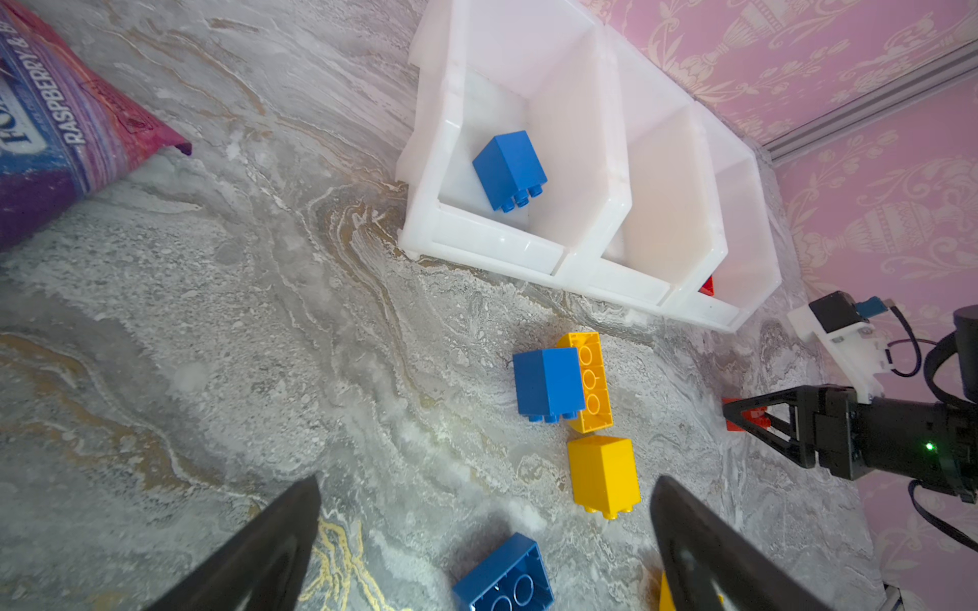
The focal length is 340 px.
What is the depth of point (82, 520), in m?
0.124
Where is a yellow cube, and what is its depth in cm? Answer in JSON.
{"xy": [602, 456], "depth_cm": 22.4}
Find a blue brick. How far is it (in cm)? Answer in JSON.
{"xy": [545, 370], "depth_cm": 21.5}
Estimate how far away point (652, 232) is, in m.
0.317
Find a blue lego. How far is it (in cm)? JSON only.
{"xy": [507, 164], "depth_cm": 23.1}
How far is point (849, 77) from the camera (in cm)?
55.7
